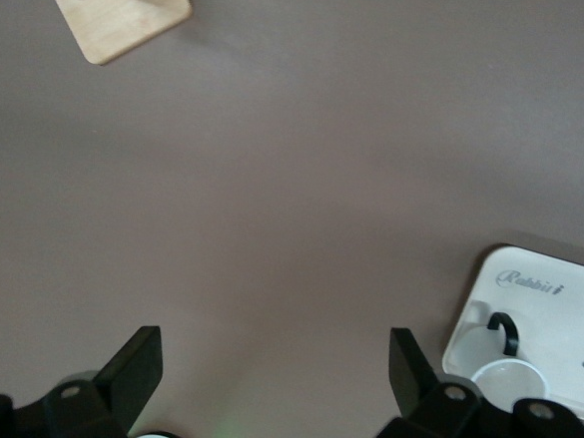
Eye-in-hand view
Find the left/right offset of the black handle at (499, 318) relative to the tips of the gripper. Right: 269 millimetres.
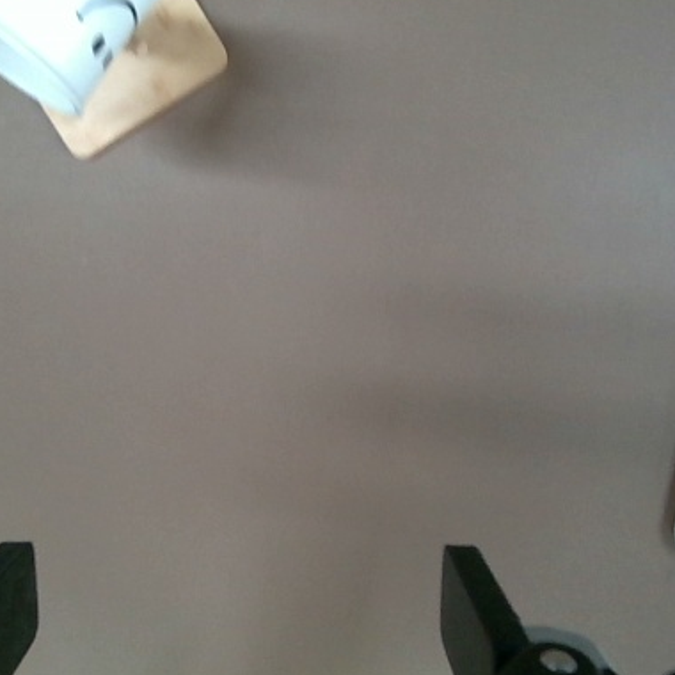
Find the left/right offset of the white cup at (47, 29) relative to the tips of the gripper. Left: 98 millimetres.
